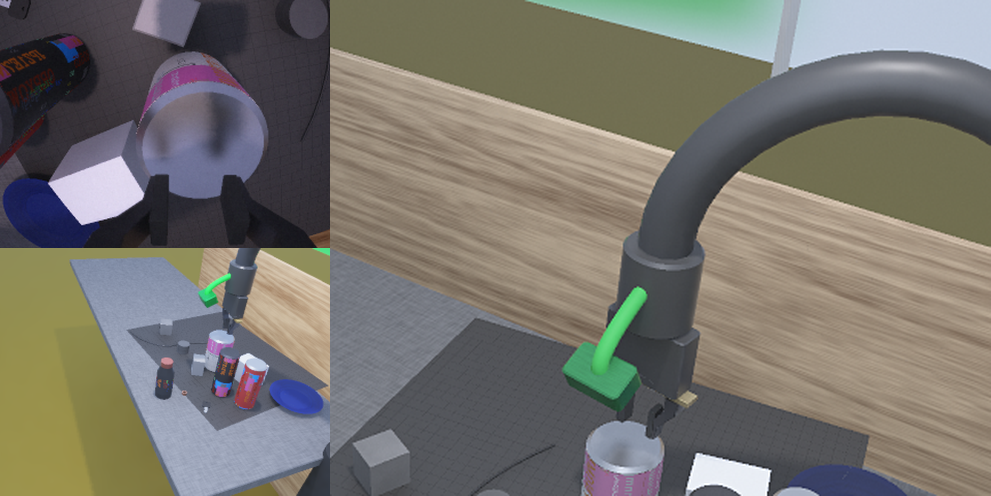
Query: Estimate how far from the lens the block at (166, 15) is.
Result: Approx. 157 mm.
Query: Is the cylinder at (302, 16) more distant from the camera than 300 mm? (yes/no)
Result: No.
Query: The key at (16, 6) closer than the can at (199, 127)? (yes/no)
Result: No.
